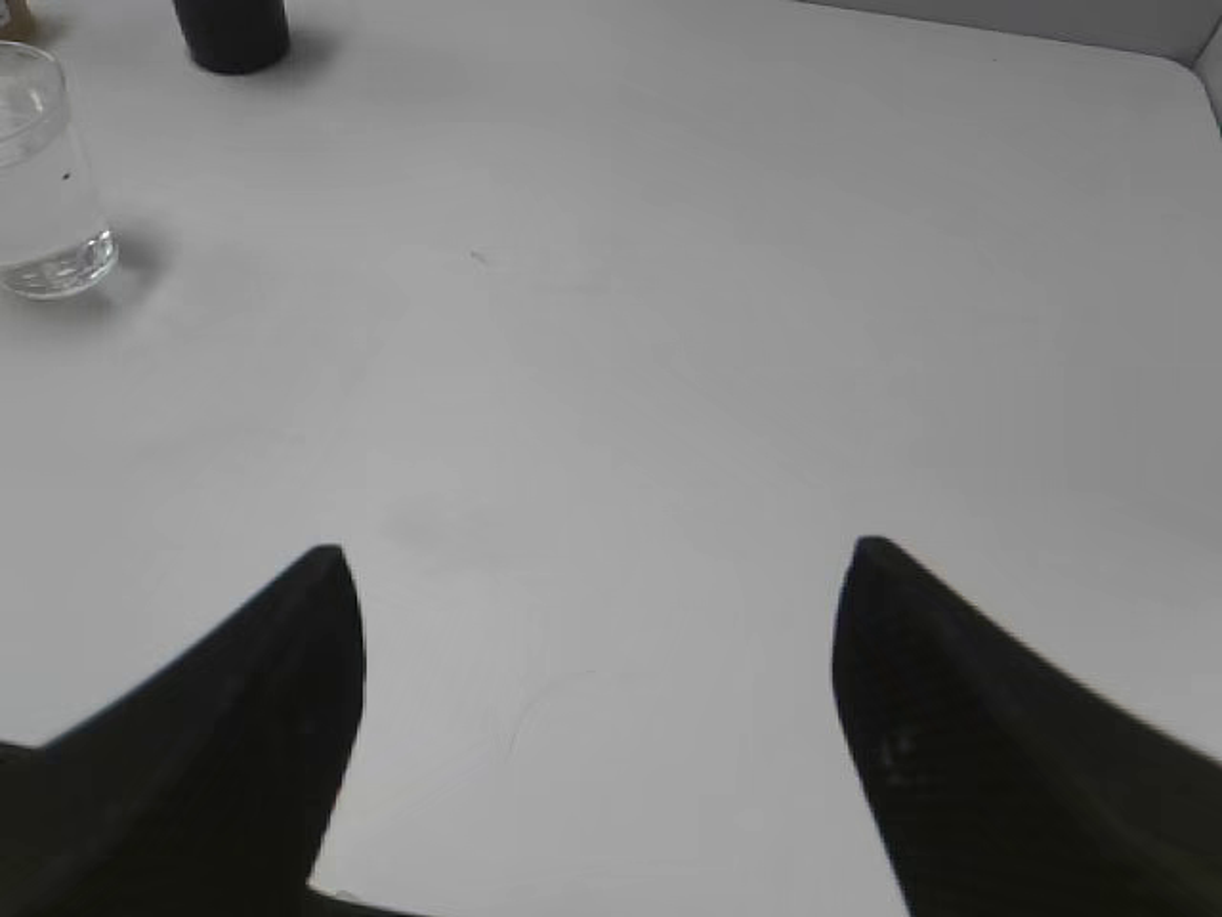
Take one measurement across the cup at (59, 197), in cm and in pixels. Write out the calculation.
Real size ≈ 10.2 cm
Endpoints: (59, 65), (59, 297)
Size in the image = 297 - 65 = 232 px
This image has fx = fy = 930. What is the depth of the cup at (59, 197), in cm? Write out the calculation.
Distance from the camera = focal length * real size / size in the image = 930 * 10.2 / 232 = 40.9 cm
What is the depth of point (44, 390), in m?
0.407
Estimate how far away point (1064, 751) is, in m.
0.074
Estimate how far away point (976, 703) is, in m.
0.083
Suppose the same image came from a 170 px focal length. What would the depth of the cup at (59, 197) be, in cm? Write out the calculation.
Distance from the camera = focal length * real size / size in the image = 170 * 10.2 / 232 = 7.5 cm
